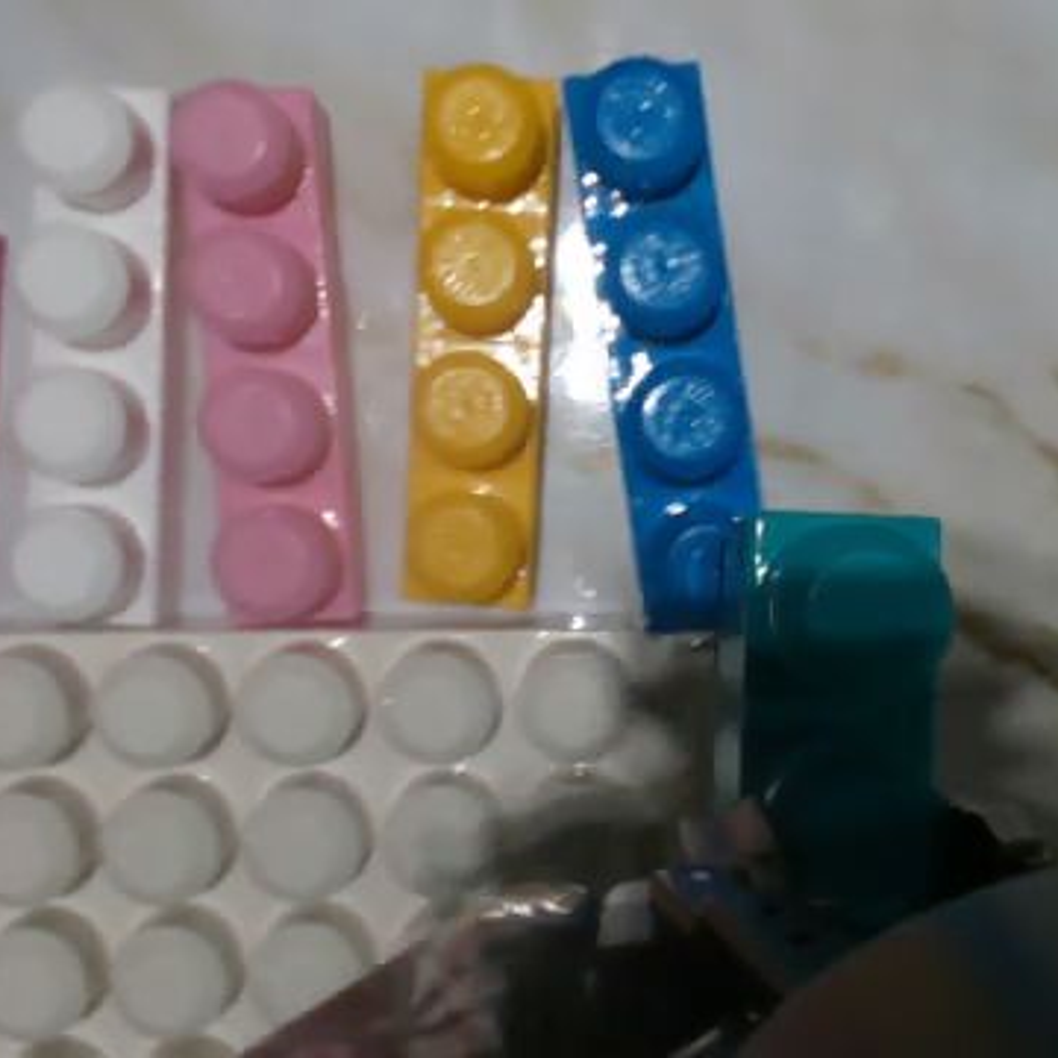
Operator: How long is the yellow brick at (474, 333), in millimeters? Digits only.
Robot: 119
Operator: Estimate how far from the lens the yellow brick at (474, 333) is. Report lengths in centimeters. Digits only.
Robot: 30.9
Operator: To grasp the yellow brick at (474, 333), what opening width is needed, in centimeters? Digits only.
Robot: 3.1
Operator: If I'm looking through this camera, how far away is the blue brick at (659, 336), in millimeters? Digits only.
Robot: 290
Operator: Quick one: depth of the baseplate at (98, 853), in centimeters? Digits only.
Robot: 31.2
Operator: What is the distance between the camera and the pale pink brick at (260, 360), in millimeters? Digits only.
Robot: 313
